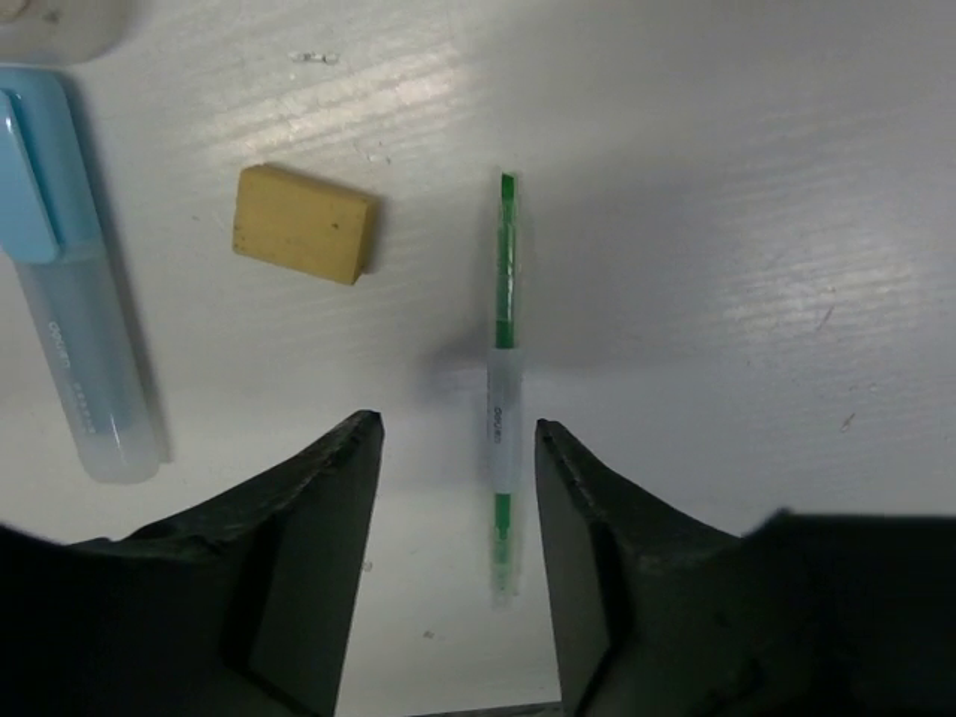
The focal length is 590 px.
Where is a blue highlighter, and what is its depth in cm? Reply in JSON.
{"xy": [51, 232], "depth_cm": 14.6}
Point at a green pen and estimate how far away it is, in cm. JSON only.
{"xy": [505, 357], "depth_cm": 16.9}
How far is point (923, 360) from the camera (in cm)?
16.3
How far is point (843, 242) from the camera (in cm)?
15.1
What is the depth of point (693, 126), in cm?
14.2
